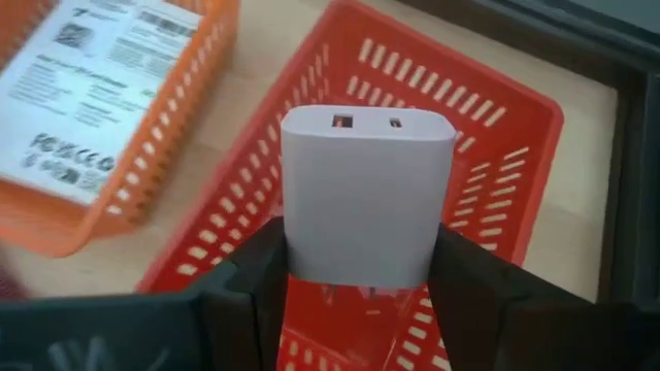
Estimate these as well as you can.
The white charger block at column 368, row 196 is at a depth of 8.0 centimetres.
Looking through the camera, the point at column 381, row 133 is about 7.7 centimetres away.
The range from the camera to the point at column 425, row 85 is 16.4 centimetres.
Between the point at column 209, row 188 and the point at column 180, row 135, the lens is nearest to the point at column 209, row 188.
